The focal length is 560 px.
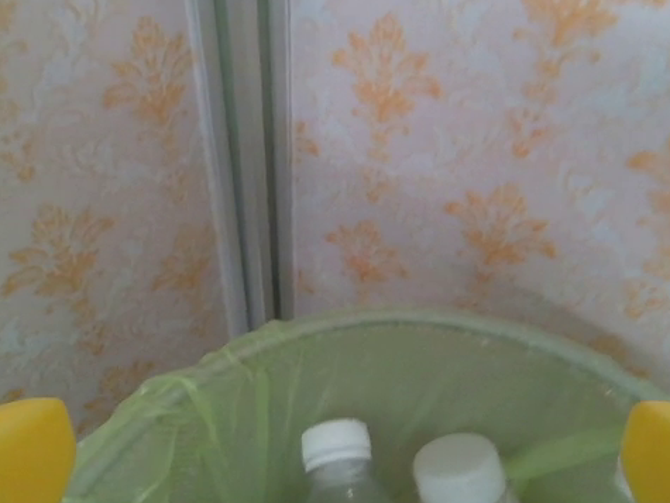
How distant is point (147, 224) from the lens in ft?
0.980

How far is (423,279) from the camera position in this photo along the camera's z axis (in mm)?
328

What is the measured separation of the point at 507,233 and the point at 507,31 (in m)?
0.099

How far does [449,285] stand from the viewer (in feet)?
1.043

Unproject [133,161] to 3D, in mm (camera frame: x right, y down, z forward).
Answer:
(-99, -44, 270)

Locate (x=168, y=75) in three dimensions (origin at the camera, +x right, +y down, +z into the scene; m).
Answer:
(-0.080, -0.085, 0.263)

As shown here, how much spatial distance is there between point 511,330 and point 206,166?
18.8 cm

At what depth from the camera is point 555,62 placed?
0.694ft

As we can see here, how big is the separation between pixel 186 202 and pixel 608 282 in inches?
8.85

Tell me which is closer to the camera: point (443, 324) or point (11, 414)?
point (11, 414)

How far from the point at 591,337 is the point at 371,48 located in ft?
0.592

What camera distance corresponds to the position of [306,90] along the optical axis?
0.963 feet

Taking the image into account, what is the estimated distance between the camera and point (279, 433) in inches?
10.14

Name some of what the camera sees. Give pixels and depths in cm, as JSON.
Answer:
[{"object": "metal corner post", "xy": [236, 93], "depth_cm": 27.7}, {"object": "bin", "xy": [361, 354], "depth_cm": 24.7}]

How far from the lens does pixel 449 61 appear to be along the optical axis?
0.236m

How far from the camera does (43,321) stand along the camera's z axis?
267 mm

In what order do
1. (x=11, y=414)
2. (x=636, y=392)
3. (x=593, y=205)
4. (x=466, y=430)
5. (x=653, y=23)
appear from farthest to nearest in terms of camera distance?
(x=466, y=430) → (x=593, y=205) → (x=636, y=392) → (x=653, y=23) → (x=11, y=414)

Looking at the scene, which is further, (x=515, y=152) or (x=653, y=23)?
(x=515, y=152)
